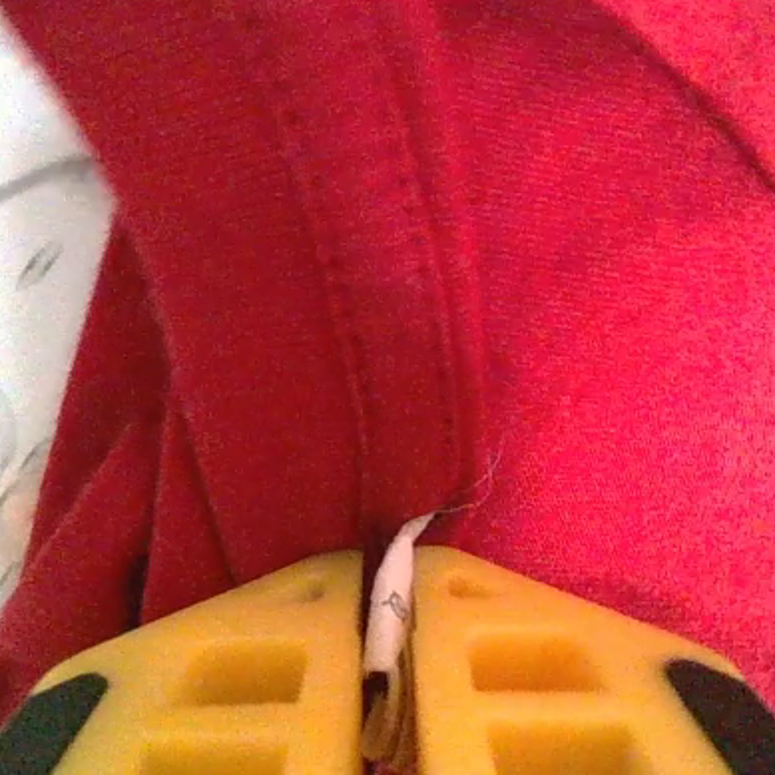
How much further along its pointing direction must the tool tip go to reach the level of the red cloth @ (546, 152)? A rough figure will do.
3 centimetres
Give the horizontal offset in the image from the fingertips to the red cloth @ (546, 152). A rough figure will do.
2 centimetres right
